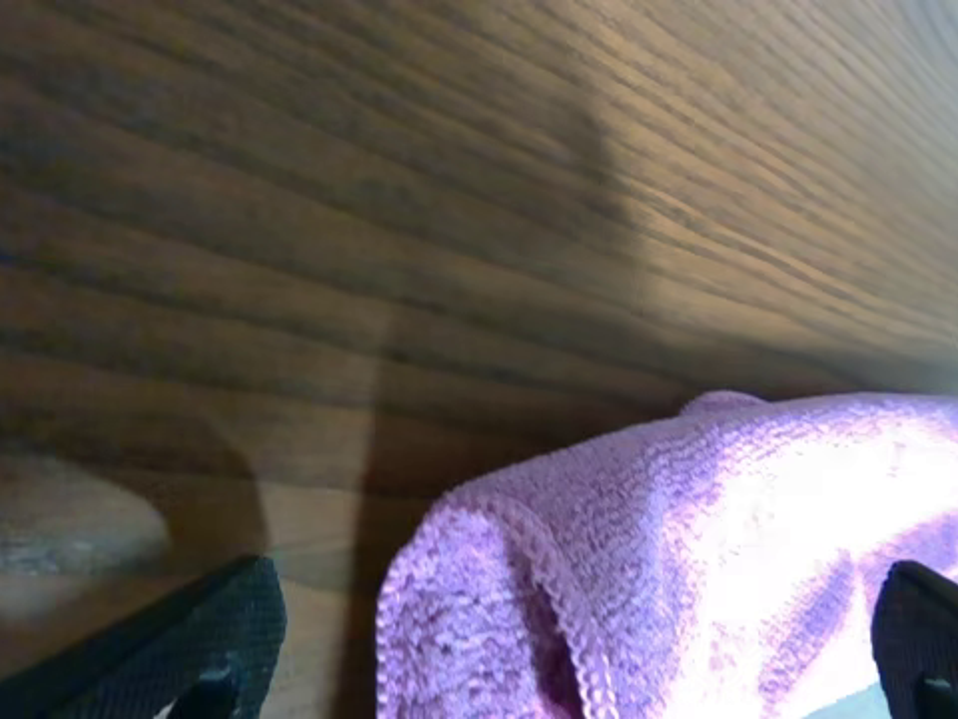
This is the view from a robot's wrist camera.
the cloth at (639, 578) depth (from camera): 11 cm.
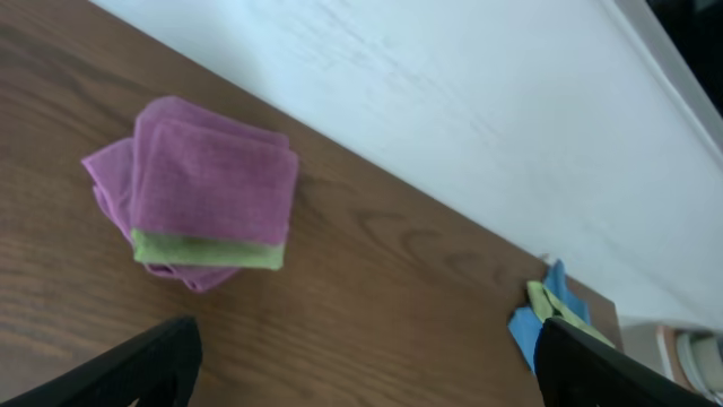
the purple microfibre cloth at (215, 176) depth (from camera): 34 cm.
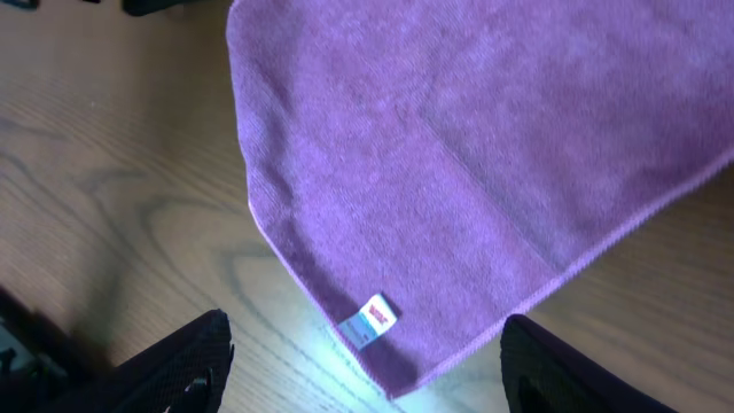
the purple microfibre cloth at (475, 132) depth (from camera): 23 cm.
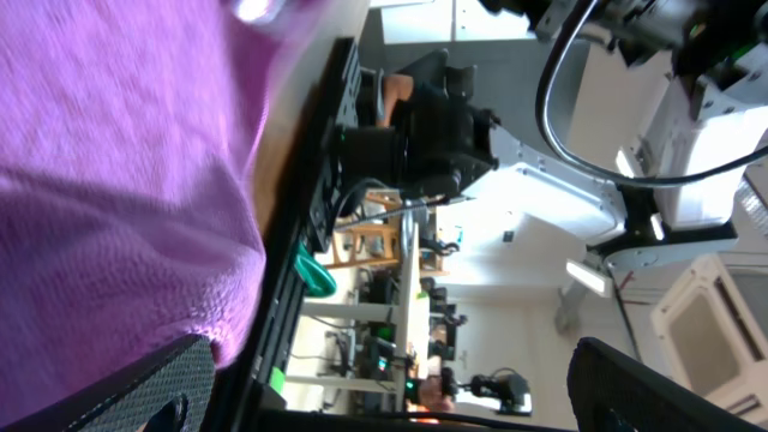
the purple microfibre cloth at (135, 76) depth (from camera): 17 cm.
